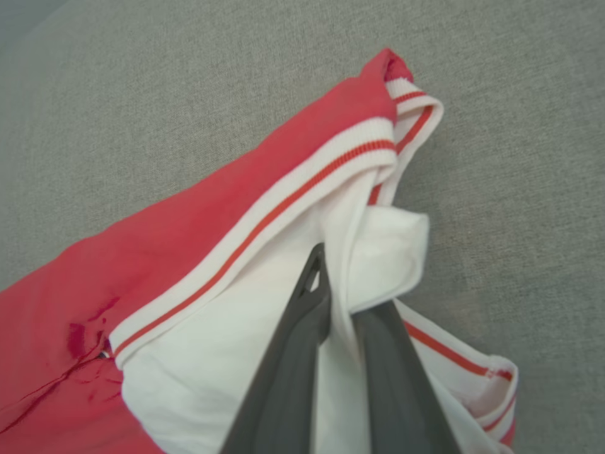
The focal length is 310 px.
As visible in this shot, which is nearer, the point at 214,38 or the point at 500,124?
the point at 500,124

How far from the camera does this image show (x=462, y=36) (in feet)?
0.459

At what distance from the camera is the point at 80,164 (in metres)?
0.241

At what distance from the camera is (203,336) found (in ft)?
0.416

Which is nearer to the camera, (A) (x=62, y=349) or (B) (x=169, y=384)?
(B) (x=169, y=384)

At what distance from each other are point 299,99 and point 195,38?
0.331 ft

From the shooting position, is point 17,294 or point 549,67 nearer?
point 549,67

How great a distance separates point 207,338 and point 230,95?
139 mm

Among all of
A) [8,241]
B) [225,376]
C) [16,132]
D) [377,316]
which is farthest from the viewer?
[16,132]

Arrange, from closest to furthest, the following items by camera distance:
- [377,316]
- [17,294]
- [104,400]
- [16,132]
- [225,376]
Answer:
[377,316]
[225,376]
[104,400]
[17,294]
[16,132]

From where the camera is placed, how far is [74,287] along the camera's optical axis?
200mm

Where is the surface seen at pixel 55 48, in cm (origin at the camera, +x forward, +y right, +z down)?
(30.5, -23.6, -17.0)

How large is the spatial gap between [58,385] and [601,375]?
304mm

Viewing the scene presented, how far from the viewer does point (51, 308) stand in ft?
0.700

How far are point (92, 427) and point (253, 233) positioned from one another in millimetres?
184

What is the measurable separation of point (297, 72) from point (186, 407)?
0.561 ft

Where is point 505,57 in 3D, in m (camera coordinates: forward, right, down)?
(0.131, 0.092, -0.077)

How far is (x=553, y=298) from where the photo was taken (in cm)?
11.5

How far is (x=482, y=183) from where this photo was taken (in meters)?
0.128

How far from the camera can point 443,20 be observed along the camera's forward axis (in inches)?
5.70

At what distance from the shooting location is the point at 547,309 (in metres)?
0.115

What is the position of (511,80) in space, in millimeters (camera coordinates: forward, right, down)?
(129, 93, -65)

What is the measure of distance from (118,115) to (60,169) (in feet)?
0.227
